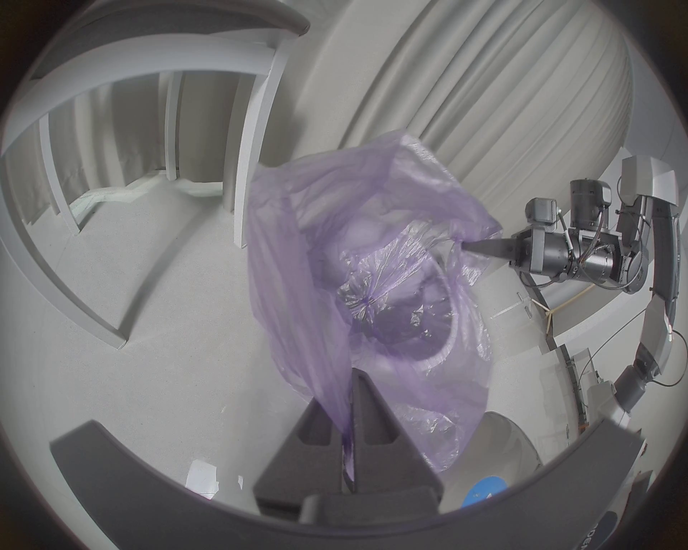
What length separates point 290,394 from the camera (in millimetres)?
283

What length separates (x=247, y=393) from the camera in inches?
10.00

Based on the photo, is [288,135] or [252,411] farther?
[288,135]

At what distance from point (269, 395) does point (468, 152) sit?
86.0 centimetres

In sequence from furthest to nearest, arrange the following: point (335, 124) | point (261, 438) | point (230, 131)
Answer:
point (335, 124) > point (230, 131) > point (261, 438)

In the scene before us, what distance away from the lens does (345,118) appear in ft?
1.124

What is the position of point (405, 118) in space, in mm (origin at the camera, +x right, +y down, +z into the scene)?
(151, -389, 361)

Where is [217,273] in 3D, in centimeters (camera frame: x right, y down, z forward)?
(-26.7, -0.4, 34.8)

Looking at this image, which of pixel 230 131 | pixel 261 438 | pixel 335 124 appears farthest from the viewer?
pixel 335 124

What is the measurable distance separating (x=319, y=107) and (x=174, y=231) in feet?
1.471

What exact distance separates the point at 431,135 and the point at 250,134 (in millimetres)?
454

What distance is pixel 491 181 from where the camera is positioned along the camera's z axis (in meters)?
0.584

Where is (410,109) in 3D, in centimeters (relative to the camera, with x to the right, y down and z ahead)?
(16.1, -40.2, 34.1)

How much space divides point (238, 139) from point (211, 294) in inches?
12.70

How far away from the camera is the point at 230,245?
0.395 metres

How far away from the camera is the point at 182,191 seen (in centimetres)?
41.3

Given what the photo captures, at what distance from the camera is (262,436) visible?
0.223m

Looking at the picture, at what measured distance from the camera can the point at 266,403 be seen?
25.8 cm

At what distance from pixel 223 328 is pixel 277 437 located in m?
0.212

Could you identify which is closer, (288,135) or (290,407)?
(290,407)

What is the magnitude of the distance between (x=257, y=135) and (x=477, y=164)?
2.338 ft

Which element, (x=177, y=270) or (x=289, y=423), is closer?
(x=289, y=423)

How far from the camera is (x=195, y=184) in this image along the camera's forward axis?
17.31 inches
